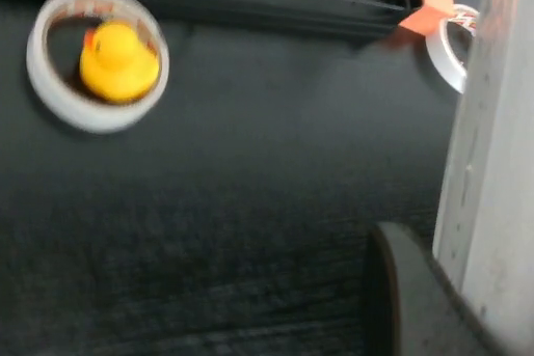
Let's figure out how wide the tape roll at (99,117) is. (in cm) About 10.1 centimetres.
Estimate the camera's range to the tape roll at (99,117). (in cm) About 40.7 centimetres.
